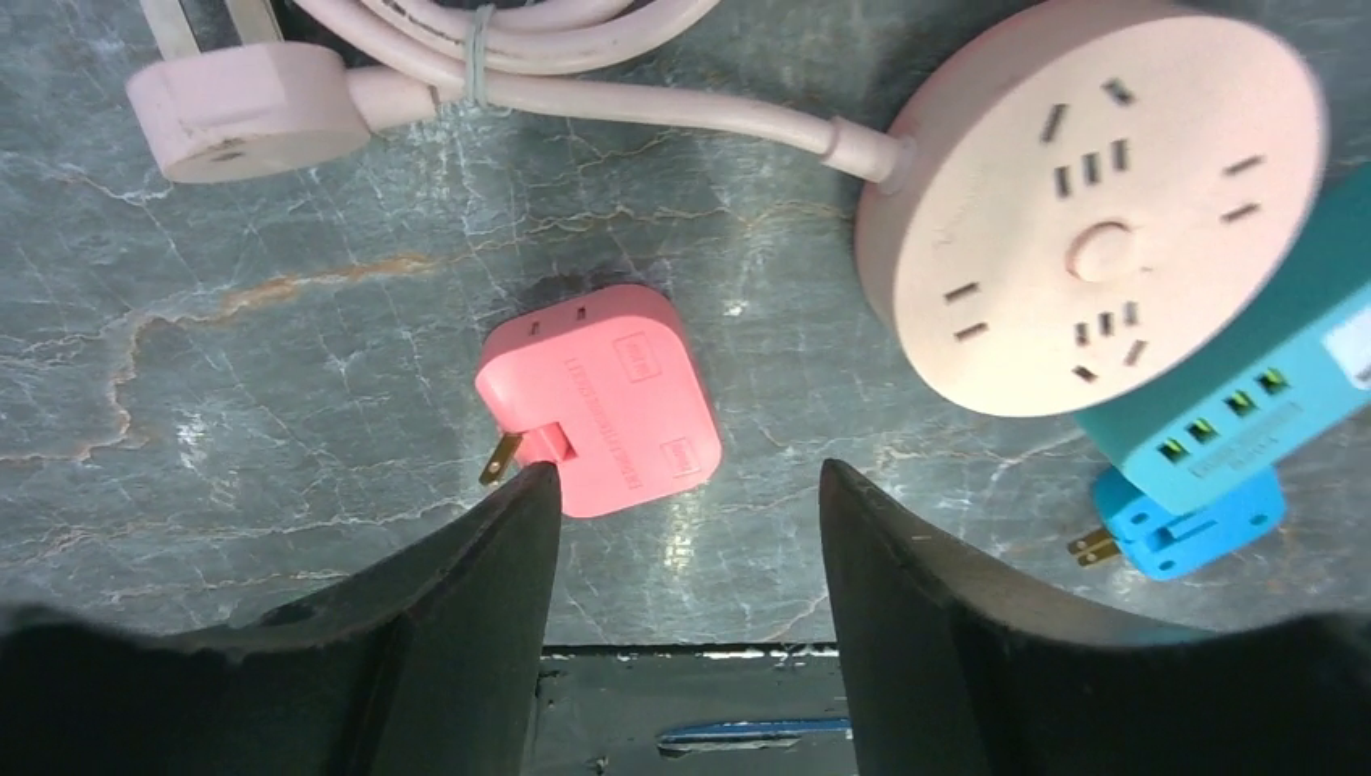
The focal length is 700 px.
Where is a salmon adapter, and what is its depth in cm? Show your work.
Location: (587, 380)
Edge pixels: (503, 436), (696, 372)
Apparent span = sqrt((696 - 503)**2 + (436 - 372)**2) = 203 px
Physical span ~ 5.5 cm
Depth = focal length * physical span / apparent span = 700 * 5.5 / 203 = 19.0 cm
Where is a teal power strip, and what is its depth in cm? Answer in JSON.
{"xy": [1192, 432], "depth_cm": 20.8}
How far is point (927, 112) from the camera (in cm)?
15.2
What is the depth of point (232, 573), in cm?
23.0
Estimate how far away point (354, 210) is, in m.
0.163
